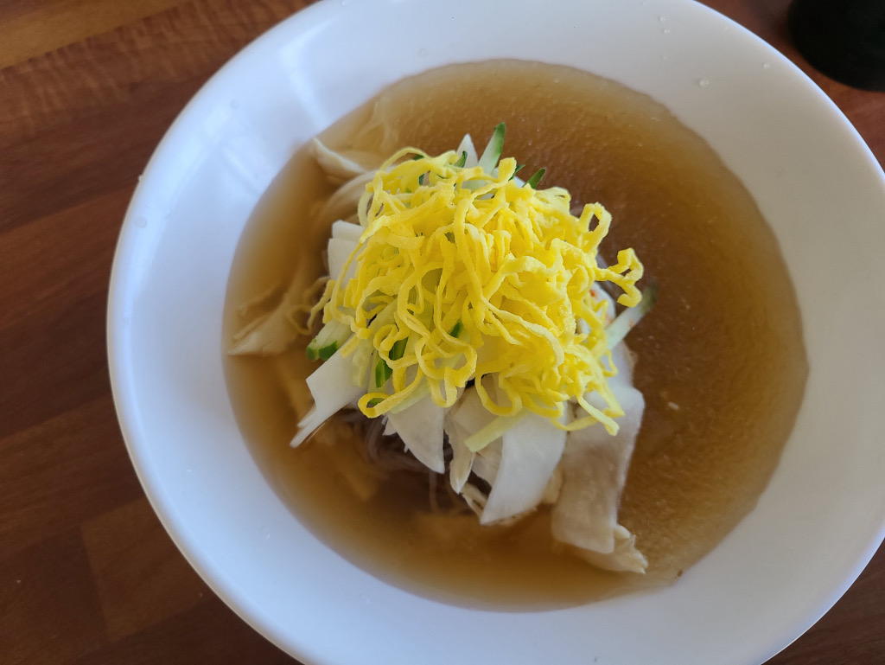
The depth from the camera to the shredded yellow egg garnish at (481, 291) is 181 mm.
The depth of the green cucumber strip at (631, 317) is 238 mm.
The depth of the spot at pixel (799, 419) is 227 mm.
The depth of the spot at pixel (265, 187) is 243 mm.
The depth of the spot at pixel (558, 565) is 228 mm.
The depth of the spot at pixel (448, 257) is 184 mm.
